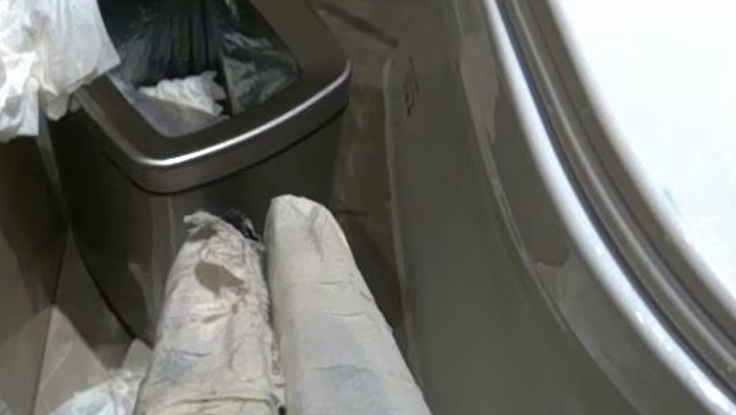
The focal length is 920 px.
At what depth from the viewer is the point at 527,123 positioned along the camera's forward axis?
46.9 cm

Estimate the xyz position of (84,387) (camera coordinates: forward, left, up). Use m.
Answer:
(0.815, 0.262, -0.165)

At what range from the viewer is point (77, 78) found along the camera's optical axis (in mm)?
607

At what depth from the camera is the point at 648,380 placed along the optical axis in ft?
1.37

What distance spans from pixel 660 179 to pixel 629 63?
0.06 meters

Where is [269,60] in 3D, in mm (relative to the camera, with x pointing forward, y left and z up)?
(697, 76, 109)

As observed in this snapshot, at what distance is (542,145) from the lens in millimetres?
461

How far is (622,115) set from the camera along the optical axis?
42.1 centimetres

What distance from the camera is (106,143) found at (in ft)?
1.97

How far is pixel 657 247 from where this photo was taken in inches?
15.78

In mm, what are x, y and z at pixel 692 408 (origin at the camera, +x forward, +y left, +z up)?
(401, -127, -82)

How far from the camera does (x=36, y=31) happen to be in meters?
0.61

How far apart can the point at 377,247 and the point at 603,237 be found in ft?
1.75

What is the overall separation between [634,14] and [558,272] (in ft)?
0.39

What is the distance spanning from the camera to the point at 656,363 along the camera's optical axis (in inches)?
16.08
